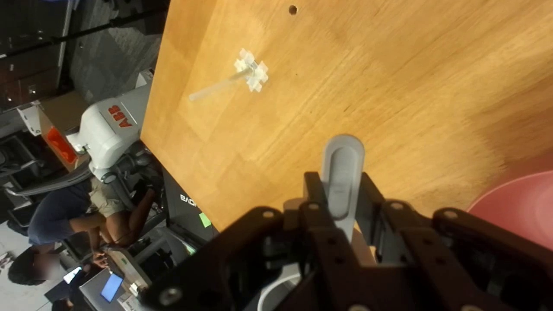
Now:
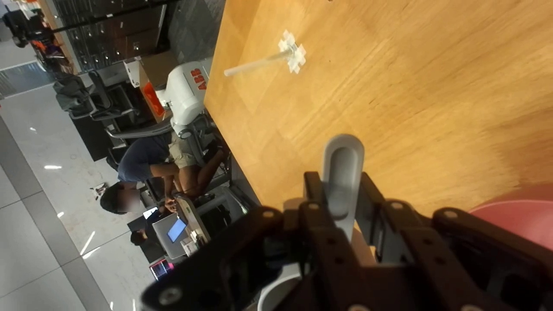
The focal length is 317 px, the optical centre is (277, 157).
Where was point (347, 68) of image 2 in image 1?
[317, 79]
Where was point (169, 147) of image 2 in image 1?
[89, 195]
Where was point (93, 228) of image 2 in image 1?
[0, 310]
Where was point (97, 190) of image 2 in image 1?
[0, 262]
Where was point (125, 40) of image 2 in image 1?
[18, 84]
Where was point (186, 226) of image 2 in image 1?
[123, 280]
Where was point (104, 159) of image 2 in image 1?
[5, 223]
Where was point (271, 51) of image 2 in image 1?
[226, 72]
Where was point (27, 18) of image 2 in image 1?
out of view
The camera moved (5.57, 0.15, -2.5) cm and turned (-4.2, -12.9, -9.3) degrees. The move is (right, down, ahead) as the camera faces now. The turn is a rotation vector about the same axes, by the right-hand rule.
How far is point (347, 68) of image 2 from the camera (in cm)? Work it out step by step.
Match in image 1: (317, 79)
Lens distortion: small
Without the rotation = (317, 79) rotated by (4.2, 12.9, 9.3) degrees = (410, 62)
Shift in x = 410 − 347 = 63 px
Pixels from centre = 410 − 277 = 133 px
Depth = (focal length × move right − pixels from centre × move ahead) / shift = (317 × 5.57 − 133 × (-2.5)) / 63 = (1765.69 − (-332.5)) / 63 = 2098.19 / 63 = 33.3 cm
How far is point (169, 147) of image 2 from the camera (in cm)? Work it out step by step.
Match in image 1: (89, 195)
Lens distortion: small
Without the rotation = (89, 195) rotated by (4.2, 12.9, 9.3) degrees = (174, 147)
Shift in x = 174 − 169 = 5 px, too small to triangulate
Depth by eye ≈ 257.9 cm
